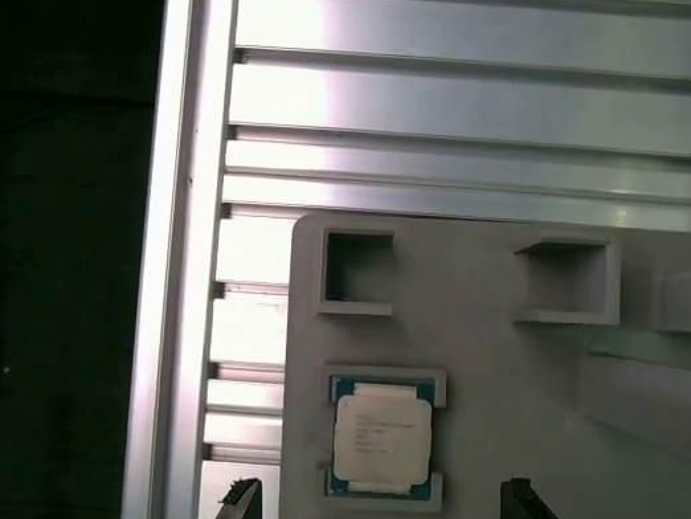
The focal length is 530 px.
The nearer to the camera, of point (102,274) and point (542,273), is point (542,273).
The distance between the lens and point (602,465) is 24.5 centimeters.
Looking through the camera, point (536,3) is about 27.3 centimeters away.
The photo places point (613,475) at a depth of 24.4 centimeters.
